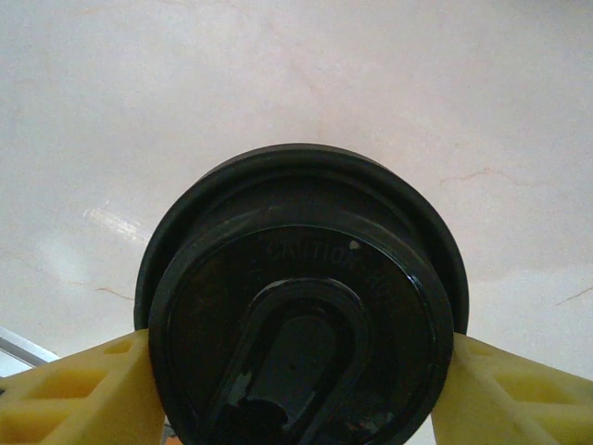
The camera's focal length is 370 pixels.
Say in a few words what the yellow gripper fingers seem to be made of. Yellow plastic or rubber
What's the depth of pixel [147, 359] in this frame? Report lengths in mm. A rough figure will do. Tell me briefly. I'd say 82 mm.
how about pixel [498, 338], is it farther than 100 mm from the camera yes
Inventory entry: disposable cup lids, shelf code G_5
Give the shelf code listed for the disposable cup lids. The shelf code for the disposable cup lids is G_5.
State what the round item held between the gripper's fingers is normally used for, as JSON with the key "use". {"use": "covering a cup of hot drink"}
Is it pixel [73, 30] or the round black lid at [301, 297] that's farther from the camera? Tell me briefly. It would be pixel [73, 30].
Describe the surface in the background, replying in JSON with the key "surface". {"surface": "pale, glossy, marble-like surface with faint brownish veins"}
